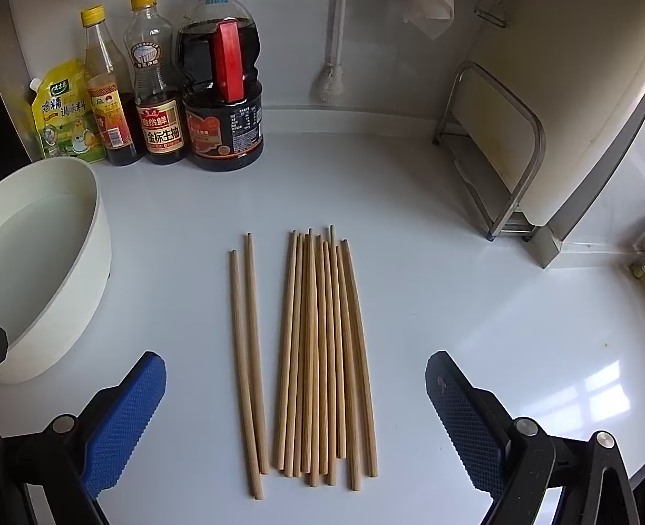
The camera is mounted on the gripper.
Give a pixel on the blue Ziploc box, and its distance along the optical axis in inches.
This photo doesn't show any blue Ziploc box.
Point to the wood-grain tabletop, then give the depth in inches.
I can't tell, because I don't see any wood-grain tabletop.
